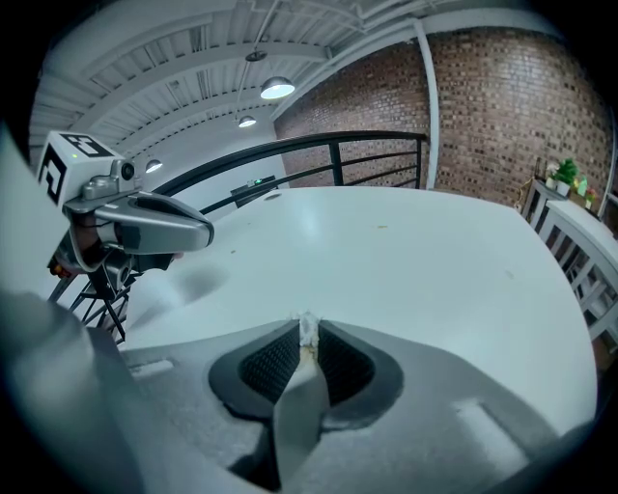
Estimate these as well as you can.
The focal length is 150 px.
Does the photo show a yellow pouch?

No

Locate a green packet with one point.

I can't tell, because I don't see any green packet.

Measure how far the surface at column 180, row 302 and the white table seen at column 414, row 260 are from each other. A rough figure will do.

32 centimeters

Give the 3D distance separating the surface at column 433, row 315 and the surface at column 215, row 179. A rough figure will do.

636 centimeters

